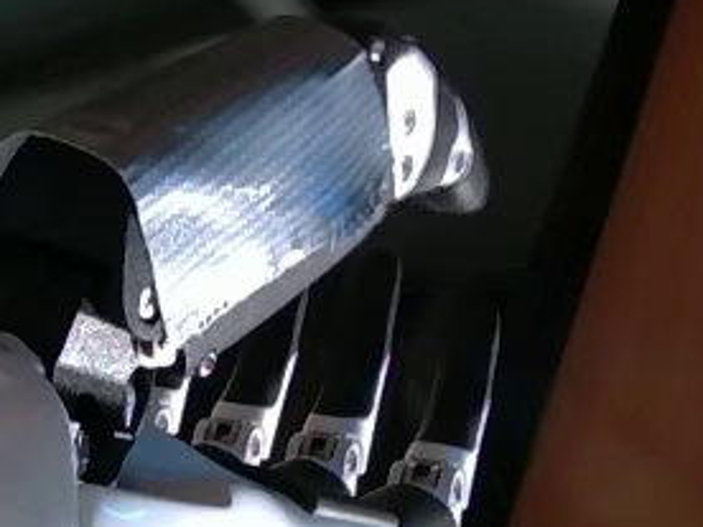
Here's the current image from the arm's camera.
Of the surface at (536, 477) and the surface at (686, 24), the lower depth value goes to the surface at (536, 477).
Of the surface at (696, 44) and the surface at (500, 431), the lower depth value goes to the surface at (500, 431).
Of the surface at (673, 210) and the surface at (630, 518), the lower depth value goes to the surface at (630, 518).
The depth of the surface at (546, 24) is 2.812 m.
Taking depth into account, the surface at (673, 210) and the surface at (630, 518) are 0.214 m apart.
